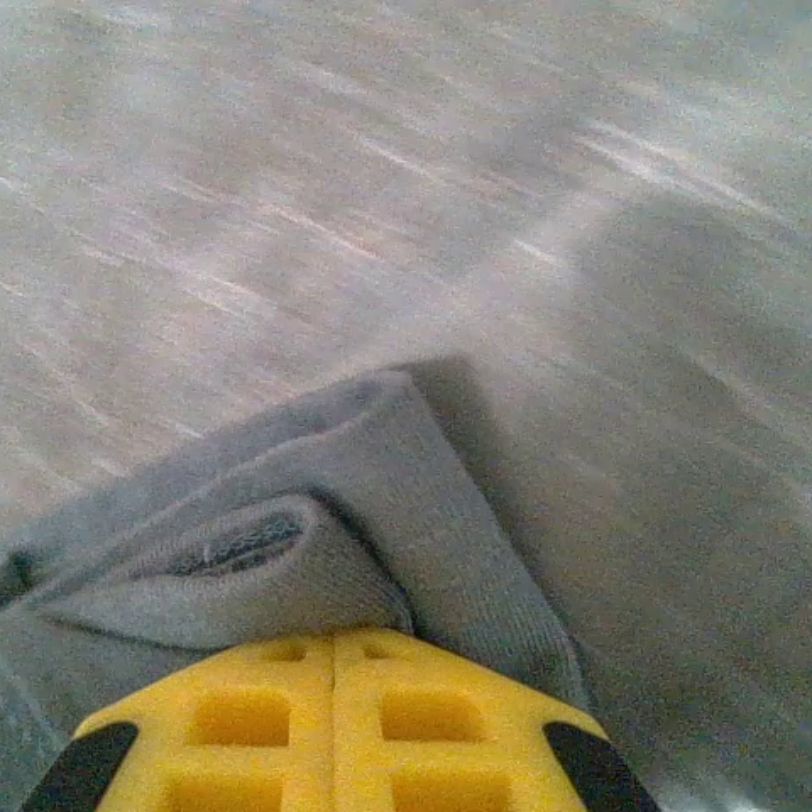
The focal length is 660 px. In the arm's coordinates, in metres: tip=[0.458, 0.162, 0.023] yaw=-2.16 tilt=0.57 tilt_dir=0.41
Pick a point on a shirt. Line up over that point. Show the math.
Shirt: at (450, 510)
Going straight down, the gripper lands at: (351, 639)
Error right in the picture: about 0.015 m
Error up in the picture: about 0.022 m
Picture right, in the arm's axes = (cos(yaw), sin(yaw)) = (cos(-2.16), sin(-2.16)) = (-0.556, -0.831)
Picture up, in the arm's axes = (-sin(yaw), cos(yaw)) = (0.831, -0.556)
Move = error right * picture right + error up * picture up = 0.015 * (-0.556, -0.831) + 0.022 * (0.831, -0.556) = (0.010, -0.025) m
New position = tip + move = (0.458, 0.162) + (0.010, -0.025) = (0.468, 0.137) m
Distance to move = sqrt(0.010^2 + (-0.025)^2) = 0.027 m
Lined up before moving (within 0.02 m)? 0.027 >= 0.02, so no
